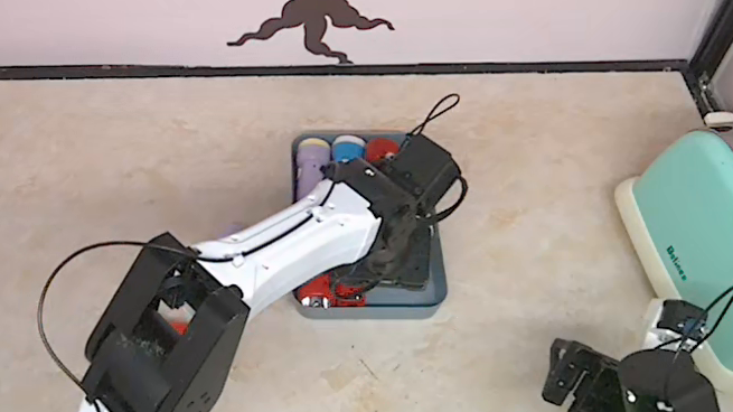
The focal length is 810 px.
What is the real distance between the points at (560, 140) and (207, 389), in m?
0.746
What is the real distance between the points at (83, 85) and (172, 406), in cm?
76.4
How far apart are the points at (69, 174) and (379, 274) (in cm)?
48.8
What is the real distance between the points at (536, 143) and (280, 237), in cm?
63.4
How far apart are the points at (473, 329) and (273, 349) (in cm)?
23.9
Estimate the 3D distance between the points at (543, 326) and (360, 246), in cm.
37.5
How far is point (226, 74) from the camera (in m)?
1.246
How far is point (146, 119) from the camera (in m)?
1.190
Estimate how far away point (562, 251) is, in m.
1.049
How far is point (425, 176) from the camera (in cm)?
78.4
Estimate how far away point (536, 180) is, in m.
1.114
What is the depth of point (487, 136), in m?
1.163
